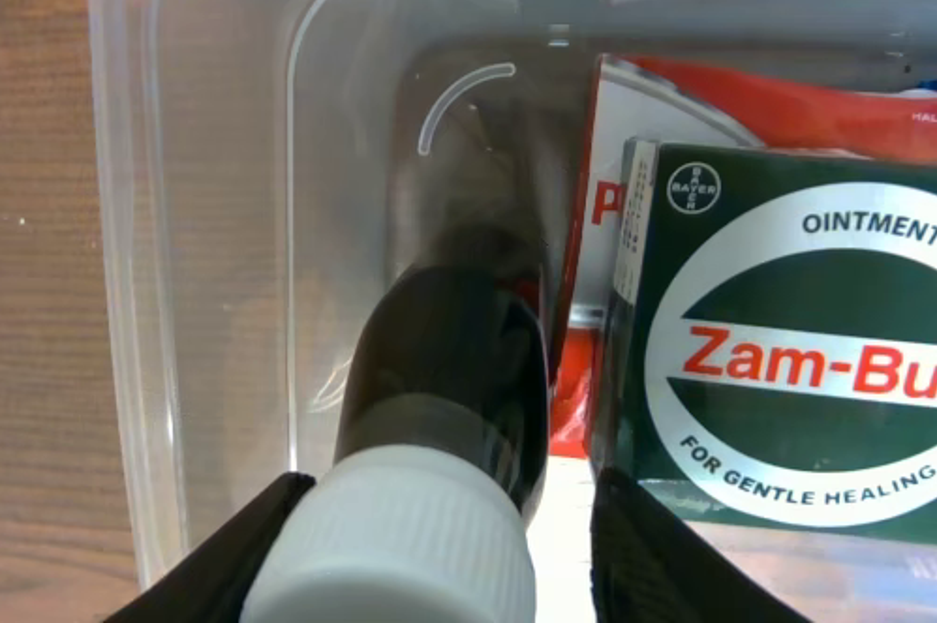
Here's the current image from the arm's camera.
Input: Identify whether the container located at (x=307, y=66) is left or right of the gripper in the image.
Output: left
Input: Straight-line distance, gripper fingertips to the white ribbed cap, in millimeters?
Output: 37
Input: Ignoring left-right and up-down, how far ahead of the fingers along the tool axis is the container, in millimeters?
Output: 93
